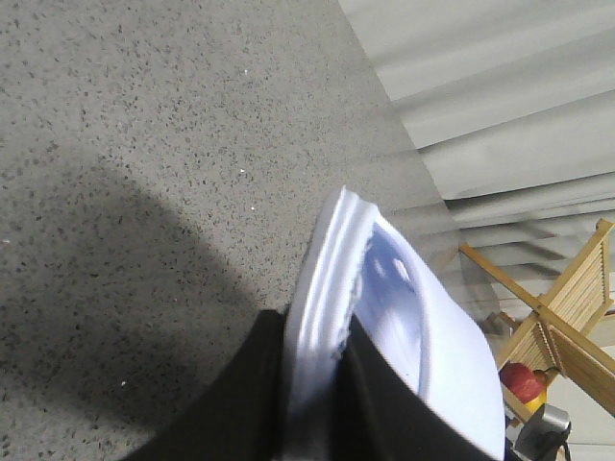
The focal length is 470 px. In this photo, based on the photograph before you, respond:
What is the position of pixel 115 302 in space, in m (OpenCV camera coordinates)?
(-0.090, 0.042, 0.222)

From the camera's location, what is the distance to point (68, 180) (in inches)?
8.30

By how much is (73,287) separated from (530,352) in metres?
0.94

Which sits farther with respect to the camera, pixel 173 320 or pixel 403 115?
pixel 403 115

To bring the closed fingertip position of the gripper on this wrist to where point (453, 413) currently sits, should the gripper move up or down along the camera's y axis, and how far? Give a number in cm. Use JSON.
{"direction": "down", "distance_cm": 2.0}

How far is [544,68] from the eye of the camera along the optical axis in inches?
25.92

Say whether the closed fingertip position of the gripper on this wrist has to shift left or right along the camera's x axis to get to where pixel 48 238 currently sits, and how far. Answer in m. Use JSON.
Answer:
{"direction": "left", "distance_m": 0.107}

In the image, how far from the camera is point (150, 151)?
257 millimetres

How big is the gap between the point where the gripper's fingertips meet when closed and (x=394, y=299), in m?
0.05

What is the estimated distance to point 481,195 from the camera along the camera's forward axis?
0.99 m

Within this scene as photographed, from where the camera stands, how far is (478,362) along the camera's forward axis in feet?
0.47

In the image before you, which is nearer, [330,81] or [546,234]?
[330,81]

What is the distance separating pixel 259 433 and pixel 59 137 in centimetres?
18.8

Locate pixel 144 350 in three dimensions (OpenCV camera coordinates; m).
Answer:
(-0.080, 0.068, 0.232)

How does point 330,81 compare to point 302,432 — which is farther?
point 330,81

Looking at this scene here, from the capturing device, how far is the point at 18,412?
0.18 metres

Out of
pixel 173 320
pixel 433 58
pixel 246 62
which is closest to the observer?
pixel 173 320

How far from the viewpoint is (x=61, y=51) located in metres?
0.22

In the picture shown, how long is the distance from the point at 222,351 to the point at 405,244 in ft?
0.58

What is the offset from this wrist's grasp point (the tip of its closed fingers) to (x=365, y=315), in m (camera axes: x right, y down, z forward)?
(0.018, -0.001, 0.031)

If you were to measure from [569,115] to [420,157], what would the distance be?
0.23 meters

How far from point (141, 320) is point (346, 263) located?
162 mm

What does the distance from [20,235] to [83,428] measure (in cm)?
8.4

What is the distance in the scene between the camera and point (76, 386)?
0.20 m

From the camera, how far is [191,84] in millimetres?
297

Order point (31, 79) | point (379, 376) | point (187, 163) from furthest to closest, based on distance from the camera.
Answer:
point (187, 163)
point (31, 79)
point (379, 376)

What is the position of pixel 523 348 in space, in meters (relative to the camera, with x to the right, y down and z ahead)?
(0.398, 0.253, 0.884)
